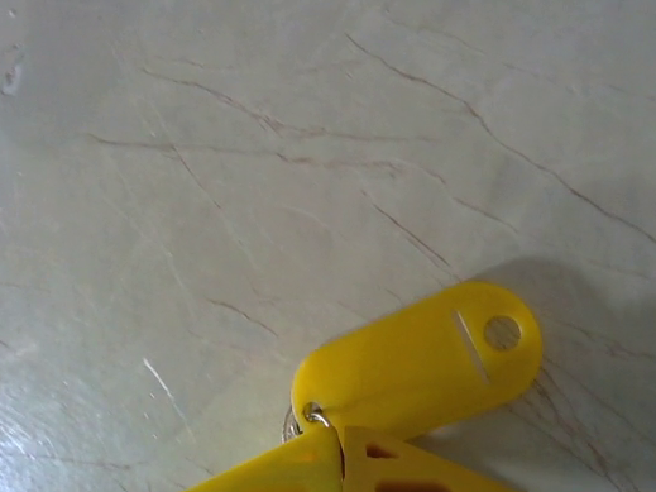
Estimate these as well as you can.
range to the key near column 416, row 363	89 millimeters
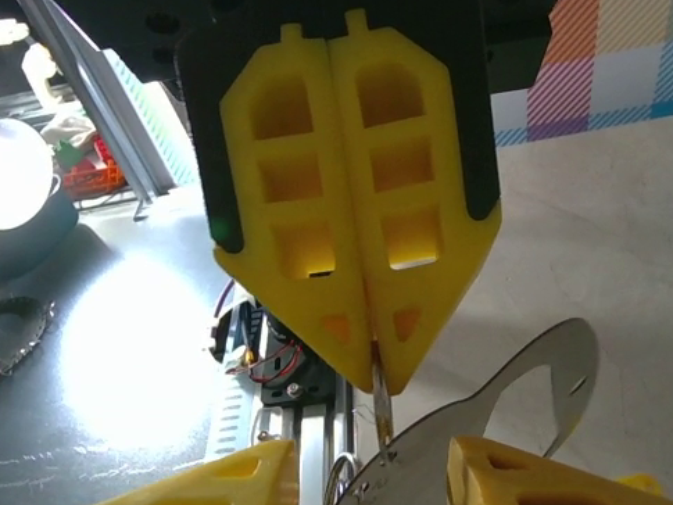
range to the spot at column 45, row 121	1110 millimeters
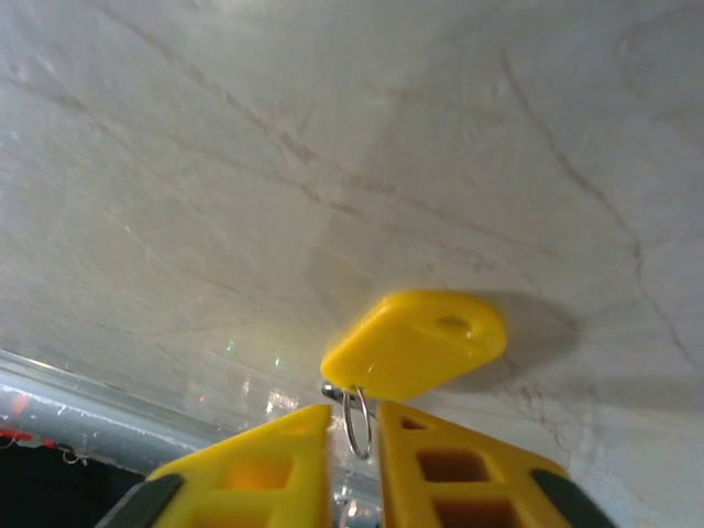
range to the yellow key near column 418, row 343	73 millimeters
